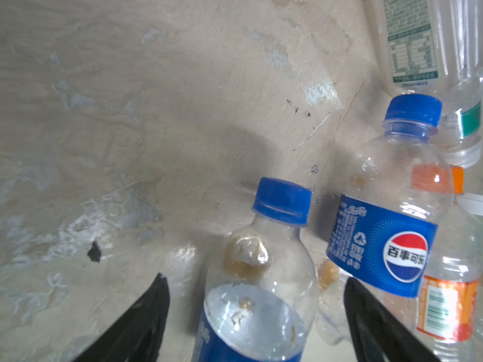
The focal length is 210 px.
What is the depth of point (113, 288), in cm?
11.9
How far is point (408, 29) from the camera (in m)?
0.135
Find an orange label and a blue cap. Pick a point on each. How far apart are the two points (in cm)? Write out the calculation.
Orange label: at (447, 299), depth ≈ 14.4 cm
Blue cap: at (282, 202), depth ≈ 11.0 cm
Offset across the image ≈ 13.4 cm
Depth offset = 14.4 − 11.0 = 3.4 cm
Distance = √(offset across the image² + depth offset²) = √(13.4² + 3.4²) = 13.8 cm
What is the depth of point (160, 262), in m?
0.127
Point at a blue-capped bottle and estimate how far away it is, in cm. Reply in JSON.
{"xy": [396, 198], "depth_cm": 12.4}
